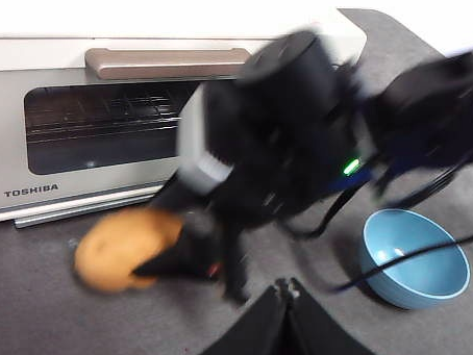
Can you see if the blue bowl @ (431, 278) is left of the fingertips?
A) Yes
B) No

B

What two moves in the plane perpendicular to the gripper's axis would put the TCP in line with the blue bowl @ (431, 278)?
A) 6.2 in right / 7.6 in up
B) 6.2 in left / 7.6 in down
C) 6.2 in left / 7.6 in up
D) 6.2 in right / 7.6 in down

D

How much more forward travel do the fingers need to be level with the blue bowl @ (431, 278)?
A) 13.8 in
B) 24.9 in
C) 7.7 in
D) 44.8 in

A

